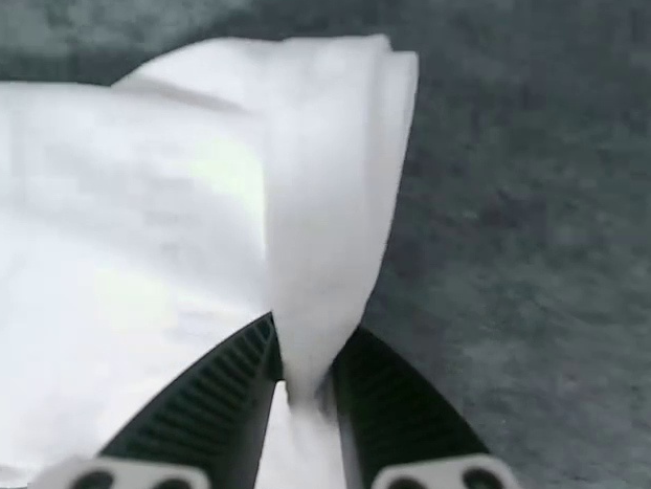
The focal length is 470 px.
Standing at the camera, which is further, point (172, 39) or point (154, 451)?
point (172, 39)

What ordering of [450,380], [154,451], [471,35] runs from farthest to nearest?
1. [450,380]
2. [471,35]
3. [154,451]

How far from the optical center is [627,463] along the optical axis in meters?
0.166

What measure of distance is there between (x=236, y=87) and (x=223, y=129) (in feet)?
0.033

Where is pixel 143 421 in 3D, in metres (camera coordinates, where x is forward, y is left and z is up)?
(0.086, 0.033, -0.032)

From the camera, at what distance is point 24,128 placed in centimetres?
11.7

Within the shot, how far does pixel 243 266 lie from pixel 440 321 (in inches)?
2.42

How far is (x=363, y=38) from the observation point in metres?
0.108

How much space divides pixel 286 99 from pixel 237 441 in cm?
7.3

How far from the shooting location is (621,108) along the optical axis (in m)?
0.112

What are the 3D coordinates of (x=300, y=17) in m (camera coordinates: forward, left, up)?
(0.108, 0.006, 0.052)

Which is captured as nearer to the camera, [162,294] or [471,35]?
[471,35]

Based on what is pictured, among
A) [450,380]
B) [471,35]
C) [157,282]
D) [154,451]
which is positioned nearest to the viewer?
[154,451]

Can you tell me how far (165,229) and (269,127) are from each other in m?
0.040

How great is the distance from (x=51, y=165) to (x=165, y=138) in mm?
30

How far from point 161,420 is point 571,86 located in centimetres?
11.5

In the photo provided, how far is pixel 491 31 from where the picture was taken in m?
0.107

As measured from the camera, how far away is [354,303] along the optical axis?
0.130m

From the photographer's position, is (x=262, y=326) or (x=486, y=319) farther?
(x=486, y=319)

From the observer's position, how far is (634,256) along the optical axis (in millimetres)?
130

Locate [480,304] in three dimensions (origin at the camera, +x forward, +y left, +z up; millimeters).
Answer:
(139, -46, -18)

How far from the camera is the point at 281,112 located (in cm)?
11.1

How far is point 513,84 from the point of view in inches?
4.38
